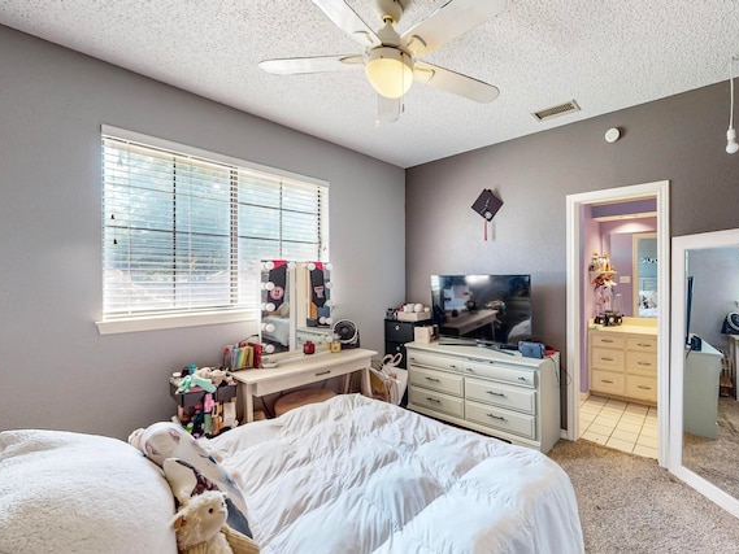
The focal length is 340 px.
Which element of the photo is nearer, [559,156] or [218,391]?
[218,391]

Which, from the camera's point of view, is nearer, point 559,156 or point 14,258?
point 14,258

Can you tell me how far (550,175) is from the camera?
118 inches

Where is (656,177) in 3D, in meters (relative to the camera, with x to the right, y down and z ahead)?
(2.15, -0.75, 2.48)

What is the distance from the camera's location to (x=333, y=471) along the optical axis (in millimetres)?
1398

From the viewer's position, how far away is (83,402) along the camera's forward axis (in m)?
2.07

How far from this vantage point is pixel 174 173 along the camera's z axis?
2462mm

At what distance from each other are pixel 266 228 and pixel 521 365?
2.36 meters

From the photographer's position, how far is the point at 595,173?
9.06ft

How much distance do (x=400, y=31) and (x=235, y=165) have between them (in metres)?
1.53

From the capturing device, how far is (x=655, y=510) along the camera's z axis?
1992 millimetres

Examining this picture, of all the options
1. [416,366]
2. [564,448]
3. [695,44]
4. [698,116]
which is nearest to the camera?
[695,44]

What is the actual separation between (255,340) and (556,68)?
2824 mm

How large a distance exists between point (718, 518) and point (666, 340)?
108 cm

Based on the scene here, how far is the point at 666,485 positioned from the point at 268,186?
3652 mm

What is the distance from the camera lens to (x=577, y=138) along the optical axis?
2846mm

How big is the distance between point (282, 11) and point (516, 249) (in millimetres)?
2600

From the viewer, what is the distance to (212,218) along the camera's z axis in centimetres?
263

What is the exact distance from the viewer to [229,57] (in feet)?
6.78

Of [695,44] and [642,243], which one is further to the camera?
[642,243]

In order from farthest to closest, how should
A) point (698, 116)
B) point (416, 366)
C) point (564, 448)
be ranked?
1. point (416, 366)
2. point (564, 448)
3. point (698, 116)

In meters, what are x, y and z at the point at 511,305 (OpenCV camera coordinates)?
(1.26, 0.25, 2.98)

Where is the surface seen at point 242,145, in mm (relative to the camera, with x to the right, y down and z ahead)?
(-991, -1030, 2744)
